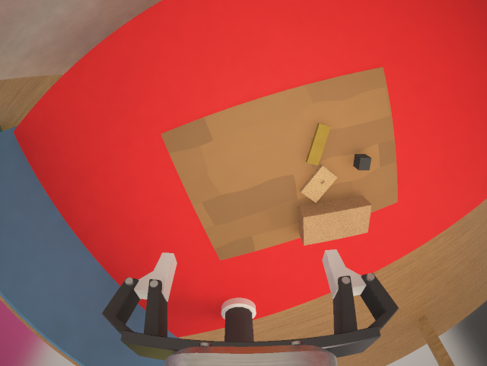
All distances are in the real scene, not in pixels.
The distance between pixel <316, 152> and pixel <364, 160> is 9.2cm.
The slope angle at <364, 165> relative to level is 1 degree.
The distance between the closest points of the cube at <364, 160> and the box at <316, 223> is 6.3cm.
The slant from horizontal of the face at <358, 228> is 0 degrees.
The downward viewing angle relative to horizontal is 67 degrees.
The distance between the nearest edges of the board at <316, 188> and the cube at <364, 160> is 4.0cm.
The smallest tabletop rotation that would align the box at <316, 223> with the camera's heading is 85 degrees.
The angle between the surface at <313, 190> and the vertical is 90 degrees.
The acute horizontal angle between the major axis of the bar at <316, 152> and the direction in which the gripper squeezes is 75 degrees.
